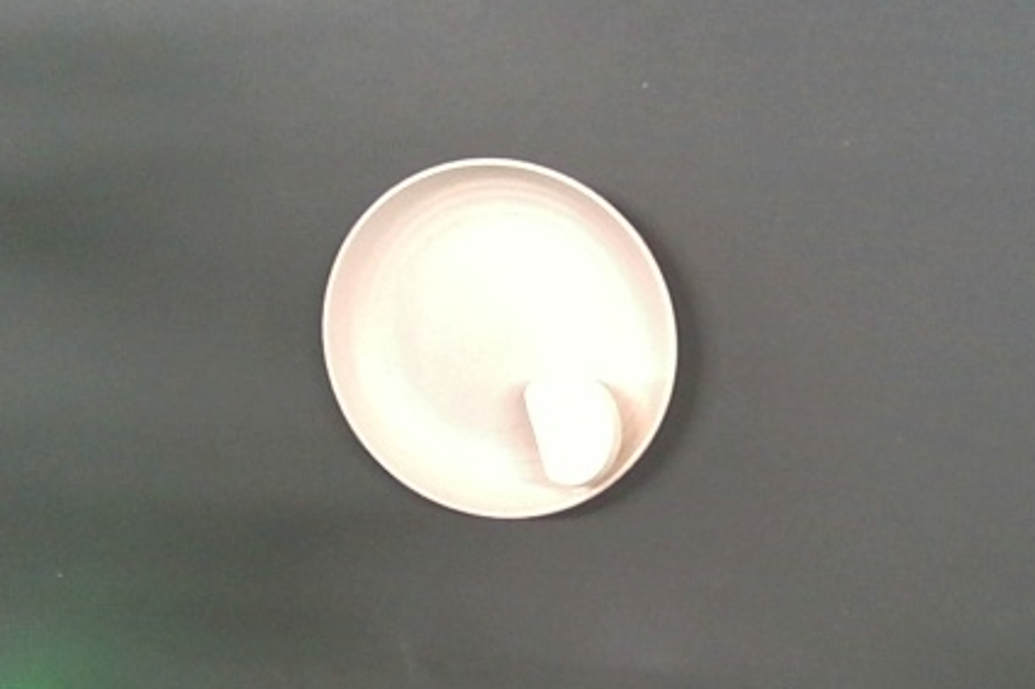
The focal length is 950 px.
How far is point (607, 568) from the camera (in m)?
0.555
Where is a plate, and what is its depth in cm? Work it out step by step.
Position in the image: (488, 281)
Endpoints: (370, 209), (630, 469)
Apparent size = √((630 - 370)² + (469 - 209)²) = 368 px
True size ≈ 19.7 cm
Depth = focal length × true size / apparent size = 950 × 19.7 / 368 = 50.9 cm
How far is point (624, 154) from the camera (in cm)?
49.5
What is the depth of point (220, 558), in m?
0.588
